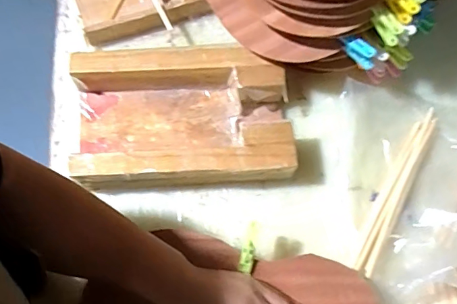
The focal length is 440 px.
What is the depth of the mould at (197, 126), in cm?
55.7
